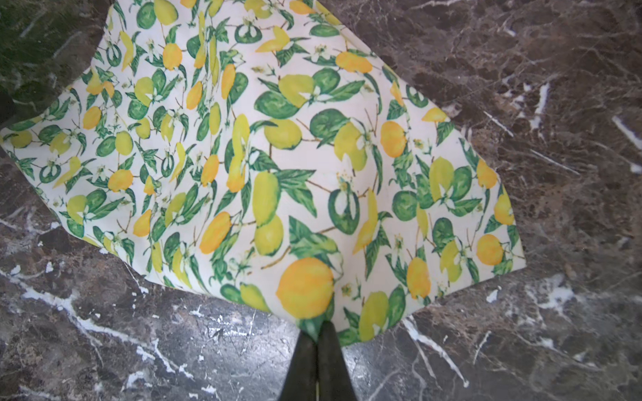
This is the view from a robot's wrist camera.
The depth at the spot at pixel (331,334) is 83 millimeters.
Of the cloth located at (273,157) and the spot at pixel (380,41), the lower depth value goes to the cloth located at (273,157).
For the spot at pixel (131,78) versus the spot at pixel (566,174), closer to the camera is the spot at pixel (566,174).
